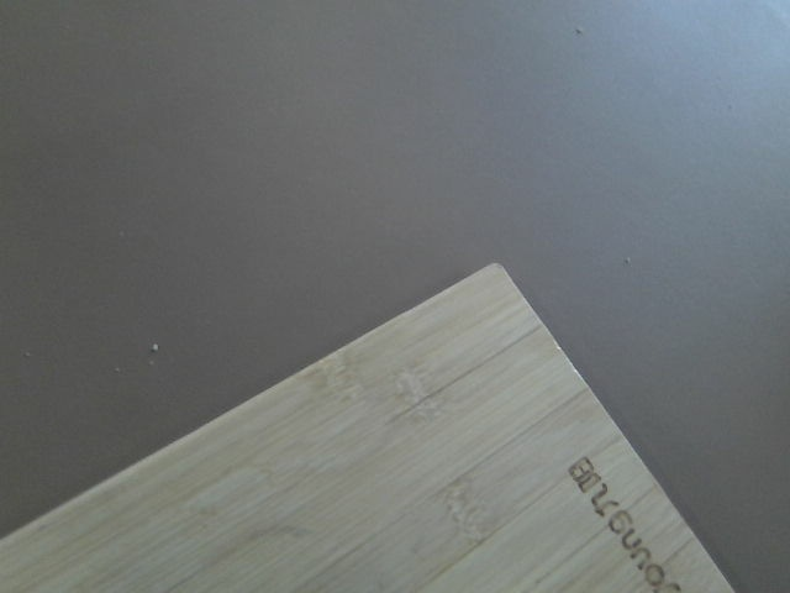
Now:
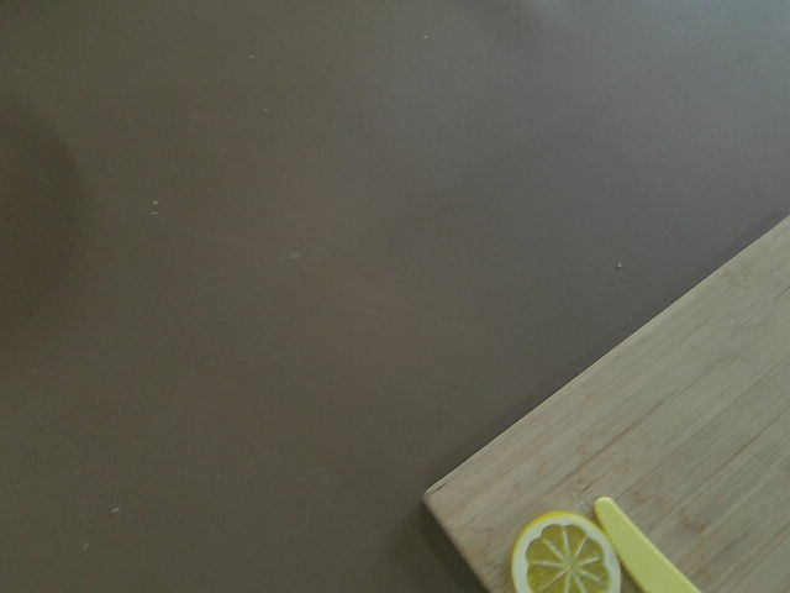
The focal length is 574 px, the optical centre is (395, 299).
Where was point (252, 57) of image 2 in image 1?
out of view
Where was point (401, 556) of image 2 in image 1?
out of view
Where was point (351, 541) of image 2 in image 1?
out of view
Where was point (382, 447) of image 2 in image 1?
out of view
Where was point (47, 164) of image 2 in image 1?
out of view
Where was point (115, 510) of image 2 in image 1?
out of view
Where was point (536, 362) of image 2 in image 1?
out of view
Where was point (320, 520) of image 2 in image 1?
out of view
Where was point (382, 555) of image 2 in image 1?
out of view
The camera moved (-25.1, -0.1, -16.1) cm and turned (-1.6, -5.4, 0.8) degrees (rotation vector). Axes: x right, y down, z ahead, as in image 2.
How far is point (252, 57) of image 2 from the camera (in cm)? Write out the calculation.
Match in image 1: out of view, so can't triangulate
Depth ≈ 39.9 cm
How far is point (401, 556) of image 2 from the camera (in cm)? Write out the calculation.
Match in image 1: out of view, so can't triangulate
Depth ≈ 31.2 cm
